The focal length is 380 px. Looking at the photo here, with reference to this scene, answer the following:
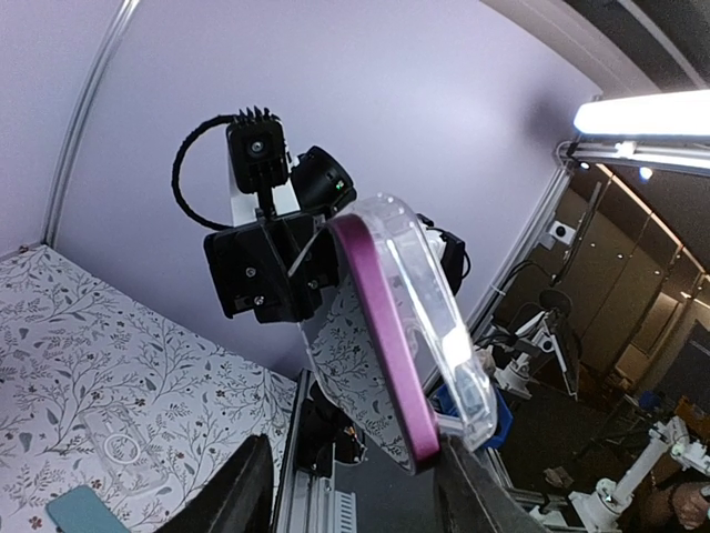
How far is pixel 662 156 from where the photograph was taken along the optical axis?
0.41 metres

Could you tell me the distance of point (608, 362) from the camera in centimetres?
372.1

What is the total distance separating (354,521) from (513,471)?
2.29 m

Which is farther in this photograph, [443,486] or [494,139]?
[494,139]

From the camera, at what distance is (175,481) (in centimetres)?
42.7

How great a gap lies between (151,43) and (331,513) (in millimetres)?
968

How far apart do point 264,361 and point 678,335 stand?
4750mm

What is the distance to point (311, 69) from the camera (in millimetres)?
681

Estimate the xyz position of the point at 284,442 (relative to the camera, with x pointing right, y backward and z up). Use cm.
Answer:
(-11.9, -61.7, -32.3)

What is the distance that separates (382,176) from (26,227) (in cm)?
82.5

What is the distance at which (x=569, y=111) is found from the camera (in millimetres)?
700

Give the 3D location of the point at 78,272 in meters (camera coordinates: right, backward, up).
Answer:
(-0.618, -0.704, -0.025)

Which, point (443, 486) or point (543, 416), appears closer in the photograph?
point (443, 486)

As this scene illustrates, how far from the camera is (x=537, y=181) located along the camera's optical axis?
743 millimetres

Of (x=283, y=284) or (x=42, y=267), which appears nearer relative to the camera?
(x=283, y=284)

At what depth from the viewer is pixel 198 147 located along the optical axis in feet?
2.35

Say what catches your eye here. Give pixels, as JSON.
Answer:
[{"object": "case", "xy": [444, 317]}]

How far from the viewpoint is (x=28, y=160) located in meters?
0.58
